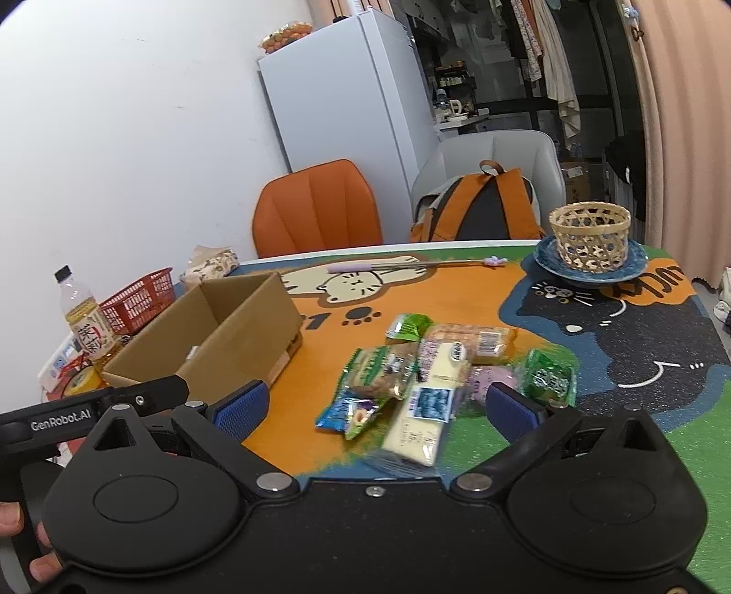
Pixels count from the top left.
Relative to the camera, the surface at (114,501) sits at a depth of 3.9 centimetres.
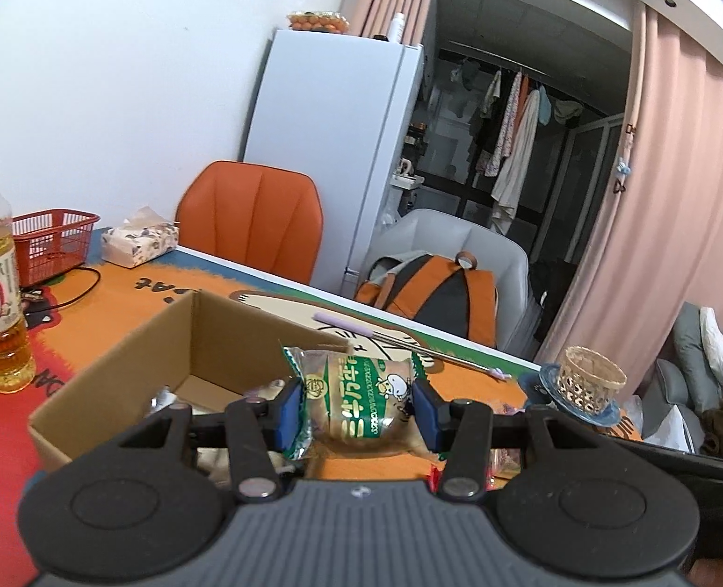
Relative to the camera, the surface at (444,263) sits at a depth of 90.4 centimetres.
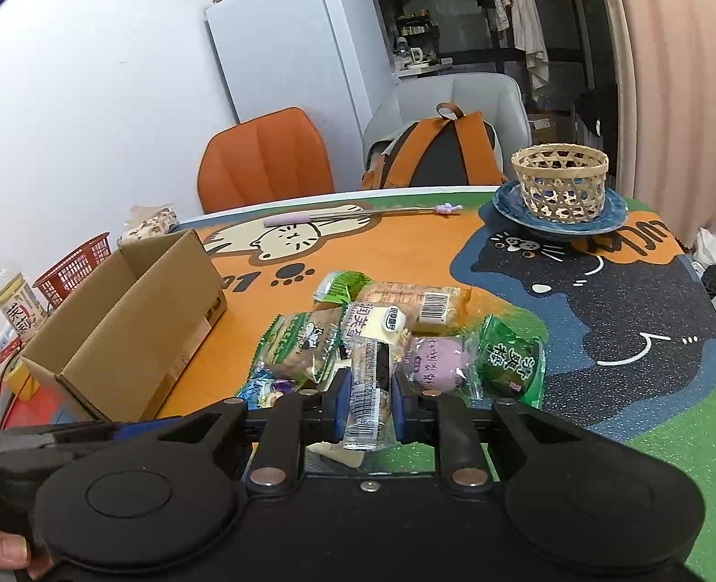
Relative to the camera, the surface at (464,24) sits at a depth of 227.1 centimetres.
